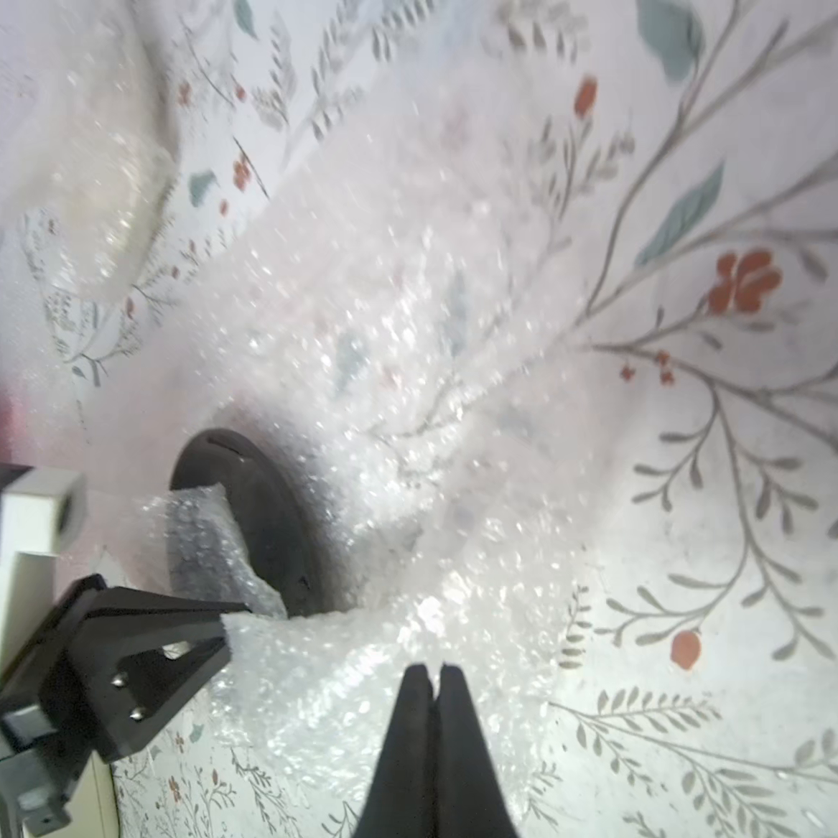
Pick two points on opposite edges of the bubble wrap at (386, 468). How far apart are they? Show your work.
Actual span ≈ 25.6 cm
Edges: (250, 228), (539, 738)
Span in pixels = √((539 - 250)² + (738 - 228)²) = 586 px
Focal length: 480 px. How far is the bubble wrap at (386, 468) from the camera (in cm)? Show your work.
Depth = focal length · actual span / span in pixels = 480 · 25.6 / 586 = 21.0 cm
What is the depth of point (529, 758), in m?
0.17
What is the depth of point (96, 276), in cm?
32.3
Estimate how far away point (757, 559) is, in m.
0.13
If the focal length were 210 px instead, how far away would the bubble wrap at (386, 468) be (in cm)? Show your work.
Depth = focal length · actual span / span in pixels = 210 · 25.6 / 586 = 9.2 cm
